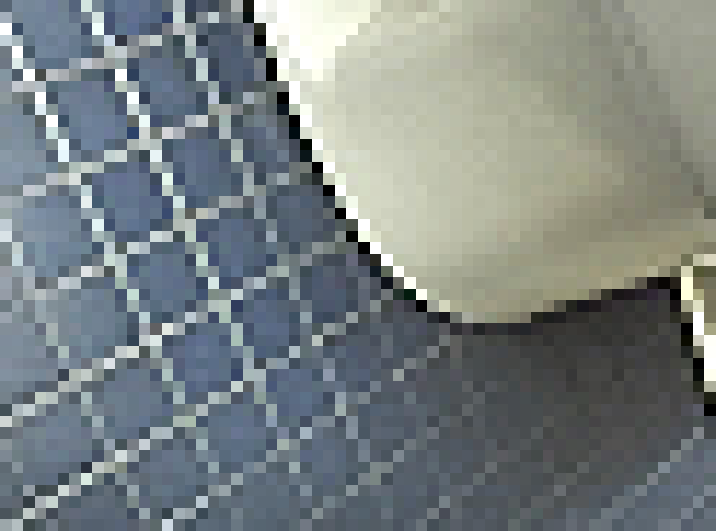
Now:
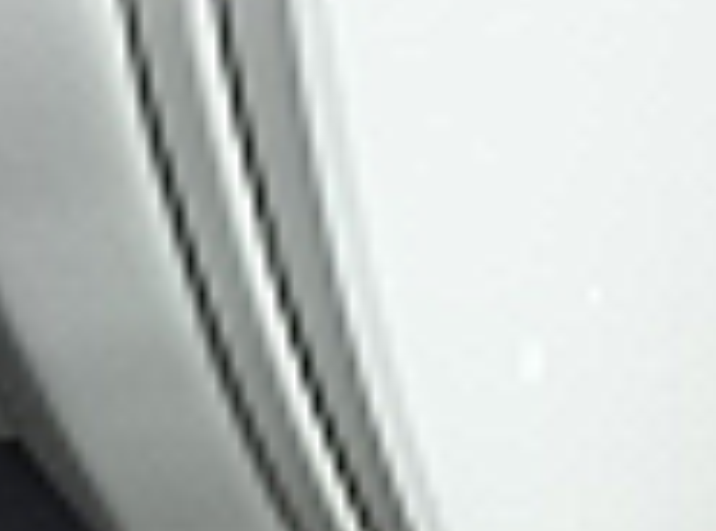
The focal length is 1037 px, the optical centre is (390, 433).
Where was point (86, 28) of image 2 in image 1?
out of view
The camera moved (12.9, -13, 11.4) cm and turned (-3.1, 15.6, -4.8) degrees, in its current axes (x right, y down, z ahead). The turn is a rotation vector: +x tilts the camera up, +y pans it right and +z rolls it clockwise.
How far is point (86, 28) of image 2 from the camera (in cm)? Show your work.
In image 1: out of view, so can't triangulate
Depth ≈ 19.2 cm
